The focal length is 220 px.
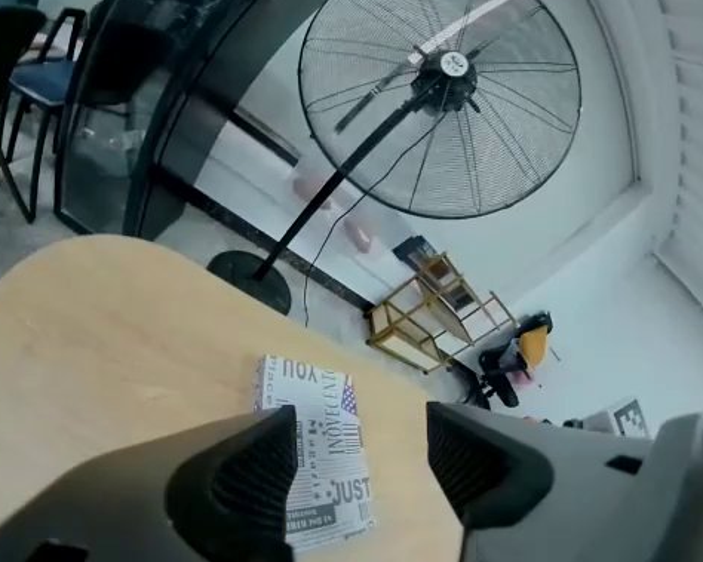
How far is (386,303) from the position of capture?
54.66 inches

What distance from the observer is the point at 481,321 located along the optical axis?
1547 mm

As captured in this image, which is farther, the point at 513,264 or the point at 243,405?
the point at 513,264

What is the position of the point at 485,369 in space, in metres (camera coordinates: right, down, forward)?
(1.122, 0.734, 1.596)

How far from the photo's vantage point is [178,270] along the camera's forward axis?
0.289m

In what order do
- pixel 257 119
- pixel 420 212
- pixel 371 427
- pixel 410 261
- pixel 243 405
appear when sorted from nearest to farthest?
1. pixel 243 405
2. pixel 371 427
3. pixel 420 212
4. pixel 257 119
5. pixel 410 261

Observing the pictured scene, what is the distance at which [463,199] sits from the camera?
534mm

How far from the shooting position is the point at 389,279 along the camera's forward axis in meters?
1.297

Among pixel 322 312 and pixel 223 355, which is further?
pixel 322 312

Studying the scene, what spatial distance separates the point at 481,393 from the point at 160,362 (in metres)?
2.156

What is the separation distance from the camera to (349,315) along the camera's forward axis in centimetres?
132.9

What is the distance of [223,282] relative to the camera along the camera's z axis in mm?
338

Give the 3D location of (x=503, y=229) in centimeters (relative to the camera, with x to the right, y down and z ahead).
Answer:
(93.3, -33.4, 120.2)

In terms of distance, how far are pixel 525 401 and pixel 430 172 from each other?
6.897 feet

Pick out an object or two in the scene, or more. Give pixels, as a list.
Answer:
- large pedestal fan (441, 83)

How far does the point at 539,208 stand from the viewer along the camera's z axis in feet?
3.652

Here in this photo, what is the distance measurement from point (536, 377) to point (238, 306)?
2.267 metres

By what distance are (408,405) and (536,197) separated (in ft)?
4.605
